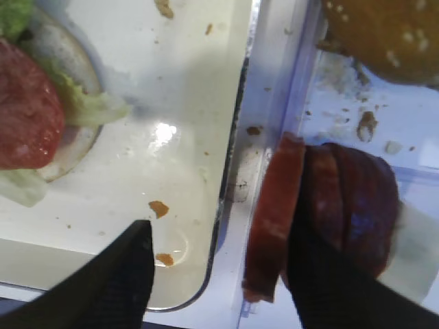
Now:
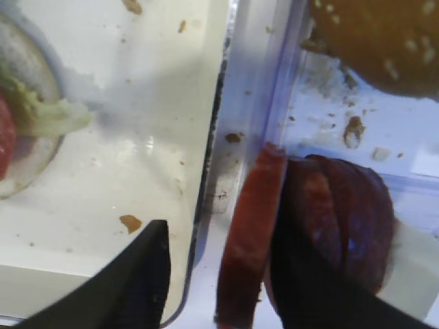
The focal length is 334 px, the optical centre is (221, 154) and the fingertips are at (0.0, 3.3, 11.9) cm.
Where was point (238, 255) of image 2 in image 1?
[265, 225]
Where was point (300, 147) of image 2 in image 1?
[317, 139]
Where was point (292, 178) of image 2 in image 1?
[309, 161]
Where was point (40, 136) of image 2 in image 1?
[83, 125]
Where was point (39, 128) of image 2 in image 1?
[83, 117]
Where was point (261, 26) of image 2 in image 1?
[280, 28]
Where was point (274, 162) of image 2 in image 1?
[295, 147]
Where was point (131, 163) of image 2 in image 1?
[160, 153]
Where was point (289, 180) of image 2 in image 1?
[306, 162]
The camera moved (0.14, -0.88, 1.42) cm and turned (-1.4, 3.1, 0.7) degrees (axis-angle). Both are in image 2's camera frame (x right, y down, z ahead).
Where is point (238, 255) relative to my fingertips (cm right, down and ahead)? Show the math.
In image 1: (265, 225)
Lens distortion: small
Corrected for the turn = (265, 225) rotated by (1.4, -3.1, -0.7) degrees = (247, 216)
Disparity in y = 216 - 255 = -39 px
Pixels from centre = 216 - 154 = 62 px
Depth = (focal length · move down - pixels from centre · move ahead) / disparity = (334 · (-0.88) - 62 · 1.42) / (-39) = (-293.92 - 88.04) / (-39) = -381.96 / (-39) = 9.8 cm
Right of the camera = (x - centre x) · depth / focal length = (238 - 221) · 9.8 / 334 = 0.5 cm
Down from the camera = (y - centre y) · depth / focal length = (255 - 154) · 9.8 / 334 = 3.0 cm
Offset = (right, down, depth) - fingertips = (0.5, 3.0, 9.8) - (0.0, 3.3, 11.9) = (0.5, -0.3, -2.1) cm
Would closing now pinch that exact spot? maybe
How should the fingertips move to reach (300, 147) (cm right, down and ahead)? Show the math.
In image 1: (317, 139)
Lens distortion: small
Corrected for the turn = (317, 139) rotated by (1.4, -3.1, -0.7) degrees = (298, 130)
Disparity in y = 130 - 147 = -17 px
Pixels from centre = 130 - 154 = -24 px
Depth = (focal length · move down - pixels from centre · move ahead) / disparity = (334 · (-0.88) - (-24) · 1.42) / (-17) = (-293.92 - (-34.08)) / (-17) = -259.84 / (-17) = 15.3 cm
Right of the camera = (x - centre x) · depth / focal length = (300 - 221) · 15.3 / 334 = 3.6 cm
Down from the camera = (y - centre y) · depth / focal length = (147 - 154) · 15.3 / 334 = -0.3 cm
Offset = (right, down, depth) - fingertips = (3.6, -0.3, 15.3) - (0.0, 3.3, 11.9) = (3.6, -3.6, 3.4) cm
Would closing now pinch that exact spot? no
